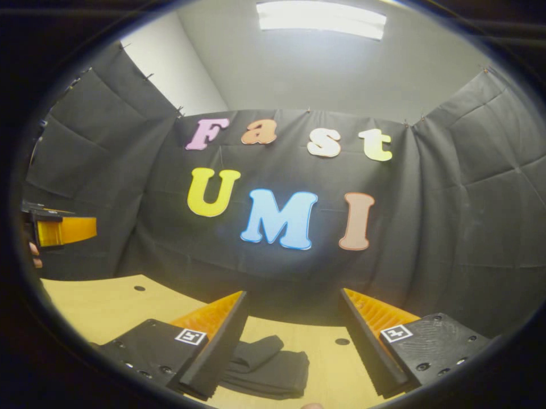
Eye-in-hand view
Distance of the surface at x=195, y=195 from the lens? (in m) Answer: Close to 0.972 m.
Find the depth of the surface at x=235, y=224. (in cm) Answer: The surface at x=235, y=224 sits about 86.8 cm away.
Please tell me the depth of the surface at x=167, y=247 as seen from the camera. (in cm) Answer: That's 88.0 cm.
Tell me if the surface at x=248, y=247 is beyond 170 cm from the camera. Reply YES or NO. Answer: NO
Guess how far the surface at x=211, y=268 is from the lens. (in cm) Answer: I'd say 79.7 cm.
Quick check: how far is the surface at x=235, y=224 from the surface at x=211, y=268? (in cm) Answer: It comes to 28.0 cm.
